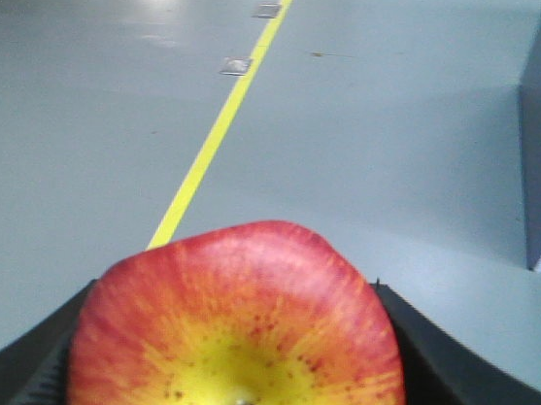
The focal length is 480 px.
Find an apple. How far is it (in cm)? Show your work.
Pixel: (241, 333)
Opposite edges: (75, 333), (392, 333)
Size in the image = 392 - 75 = 317 px
Physical size ≈ 6.2 cm
Depth = focal length * physical size / size in the image = 480 * 6.2 / 317 = 9.4 cm
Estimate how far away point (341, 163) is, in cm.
156.8
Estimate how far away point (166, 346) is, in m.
0.09
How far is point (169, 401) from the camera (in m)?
0.09
